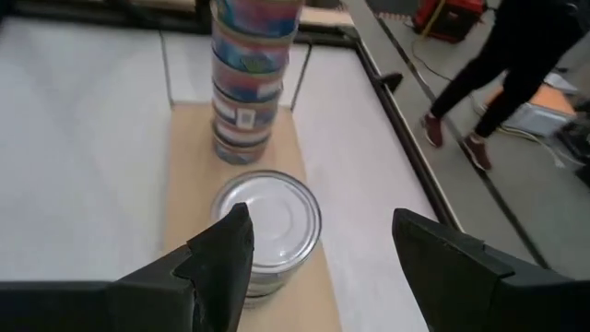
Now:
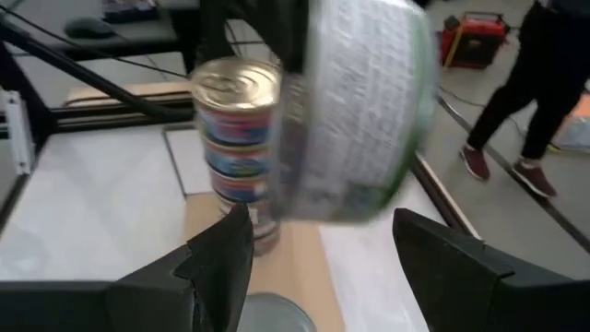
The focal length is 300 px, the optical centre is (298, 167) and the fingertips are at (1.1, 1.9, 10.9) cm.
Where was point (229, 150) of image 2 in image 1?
[243, 40]
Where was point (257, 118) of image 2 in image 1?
[285, 7]
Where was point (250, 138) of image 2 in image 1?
[269, 31]
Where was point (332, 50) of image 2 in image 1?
out of view
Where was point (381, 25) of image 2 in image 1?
out of view
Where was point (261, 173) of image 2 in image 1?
[270, 73]
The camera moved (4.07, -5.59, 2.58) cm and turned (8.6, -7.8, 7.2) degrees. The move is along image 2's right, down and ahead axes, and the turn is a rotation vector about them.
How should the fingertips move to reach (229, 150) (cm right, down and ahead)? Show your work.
Match in image 1: (243, 40)
Lens distortion: small
Corrected for the turn = (243, 40) rotated by (-8.6, 7.8, -7.2) degrees = (274, 97)
Parallax in y = 97 - 150 = -53 px
Pixels from centre = 97 - 167 = -70 px
Depth = (focal length * move down - pixels from centre * move ahead) / parallax = (300 * (-5.59) - (-70) * 2.58) / (-53) = (-1677 - (-180.6)) / (-53) = -1496.4 / (-53) = 28.2 cm
Right of the camera = (x - centre x) * depth / focal length = (229 - 298) * 28.2 / 300 = -6.5 cm
Down from the camera = (y - centre y) * depth / focal length = (150 - 167) * 28.2 / 300 = -1.6 cm
From the fingertips = (right, down, depth) - fingertips = (-6.5, -1.6, 28.2) - (1.1, 1.9, 10.9) = (-7.6, -3.5, 17.3) cm
Would closing now pinch that exact spot? no
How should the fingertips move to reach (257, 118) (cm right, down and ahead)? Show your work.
Match in image 1: (285, 7)
Lens distortion: small
Corrected for the turn = (285, 7) rotated by (-8.6, 7.8, -7.2) degrees = (309, 61)
Parallax in y = 61 - 118 = -57 px
Pixels from centre = 61 - 167 = -106 px
Depth = (focal length * move down - pixels from centre * move ahead) / parallax = (300 * (-5.59) - (-106) * 2.58) / (-57) = (-1677 - (-273.48)) / (-57) = -1403.52 / (-57) = 24.6 cm
Right of the camera = (x - centre x) * depth / focal length = (257 - 298) * 24.6 / 300 = -3.4 cm
Down from the camera = (y - centre y) * depth / focal length = (118 - 167) * 24.6 / 300 = -4.0 cm
From the fingertips = (right, down, depth) - fingertips = (-3.4, -4.0, 24.6) - (1.1, 1.9, 10.9) = (-4.5, -5.9, 13.7) cm
Would closing now pinch that exact spot? no
